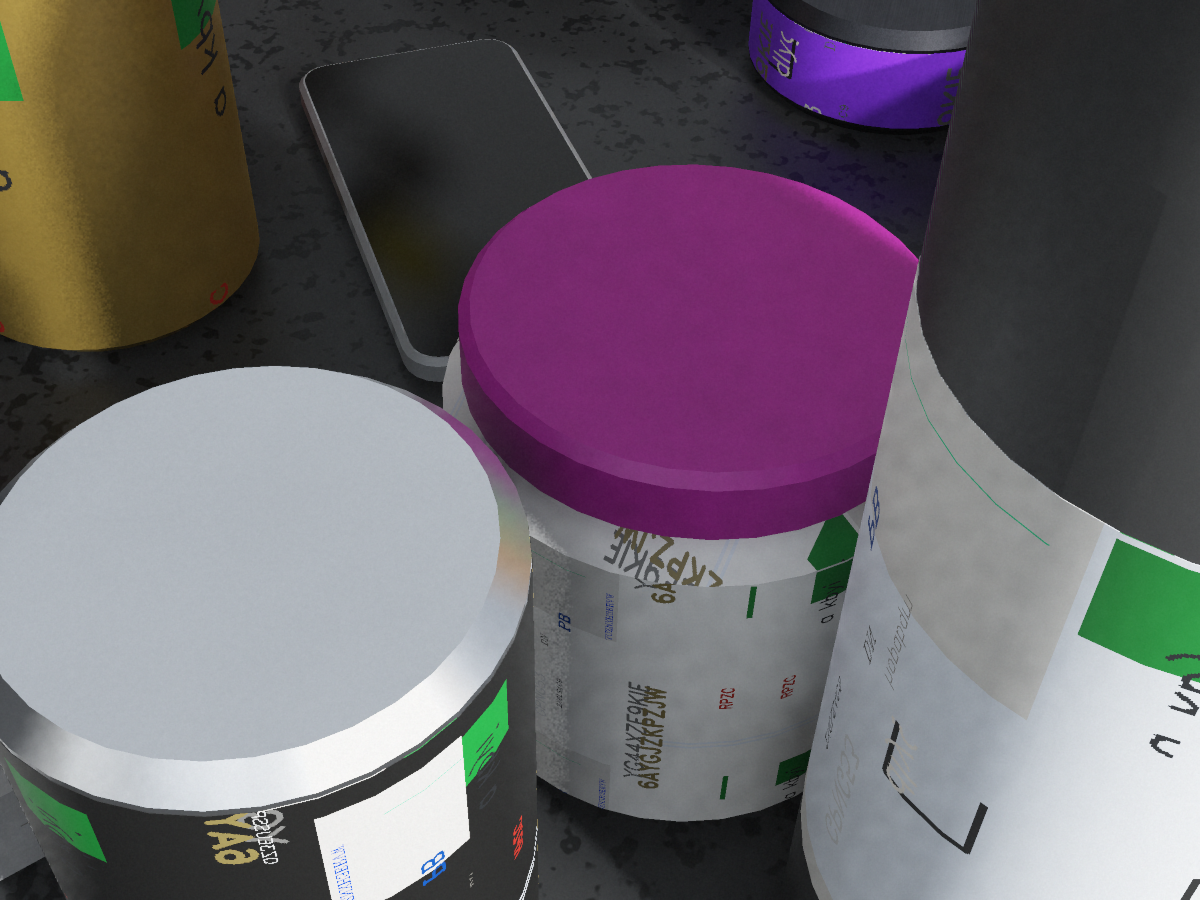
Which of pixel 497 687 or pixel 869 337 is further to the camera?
pixel 869 337

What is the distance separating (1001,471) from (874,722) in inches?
2.22

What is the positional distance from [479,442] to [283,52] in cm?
30.8

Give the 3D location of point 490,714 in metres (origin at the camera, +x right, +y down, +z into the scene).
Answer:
(-0.014, 0.033, 0.189)

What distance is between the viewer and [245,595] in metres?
0.187

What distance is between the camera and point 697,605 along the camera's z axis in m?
0.236

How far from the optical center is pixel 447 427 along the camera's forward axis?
208 mm

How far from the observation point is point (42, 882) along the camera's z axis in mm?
278

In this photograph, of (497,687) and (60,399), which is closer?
(497,687)

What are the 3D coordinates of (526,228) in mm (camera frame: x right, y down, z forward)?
(-13, -39, 262)

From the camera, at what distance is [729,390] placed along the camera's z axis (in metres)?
0.235

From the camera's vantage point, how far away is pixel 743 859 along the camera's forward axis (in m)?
0.285

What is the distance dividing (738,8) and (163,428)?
13.68 inches

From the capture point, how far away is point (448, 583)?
0.189m

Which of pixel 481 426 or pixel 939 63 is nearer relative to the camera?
pixel 481 426

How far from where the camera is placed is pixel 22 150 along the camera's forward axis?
32.9 cm

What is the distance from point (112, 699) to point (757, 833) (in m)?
0.149
